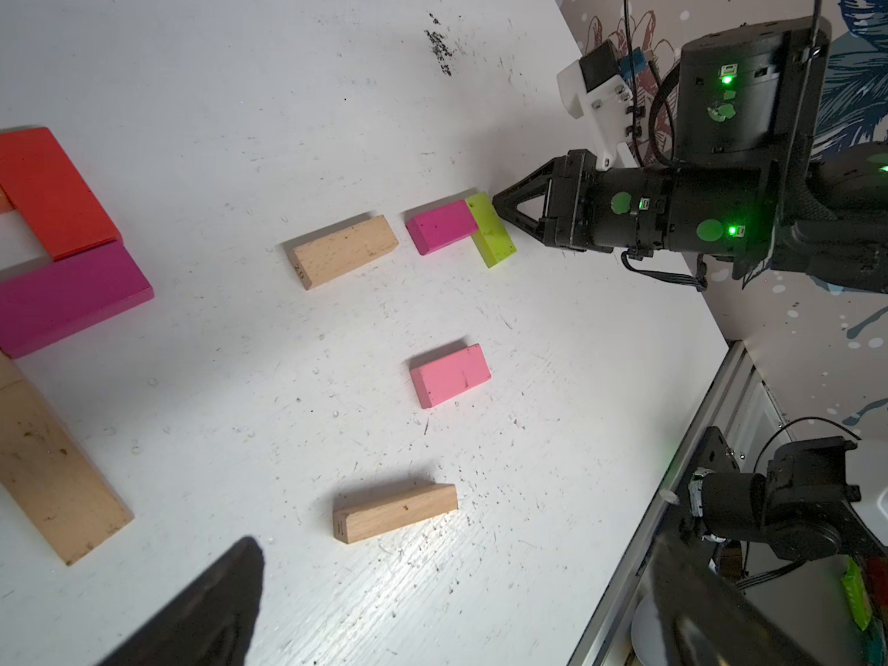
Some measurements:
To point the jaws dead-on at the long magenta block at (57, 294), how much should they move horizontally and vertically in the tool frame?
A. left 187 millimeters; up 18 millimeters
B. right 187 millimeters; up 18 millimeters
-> A. left 187 millimeters; up 18 millimeters
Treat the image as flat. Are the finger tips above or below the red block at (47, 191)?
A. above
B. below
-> B. below
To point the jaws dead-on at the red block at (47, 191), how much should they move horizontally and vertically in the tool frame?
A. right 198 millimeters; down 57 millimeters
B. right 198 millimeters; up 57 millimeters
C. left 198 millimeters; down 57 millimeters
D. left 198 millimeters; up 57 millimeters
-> D. left 198 millimeters; up 57 millimeters
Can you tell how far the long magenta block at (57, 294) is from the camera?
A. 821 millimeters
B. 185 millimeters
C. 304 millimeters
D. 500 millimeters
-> B. 185 millimeters
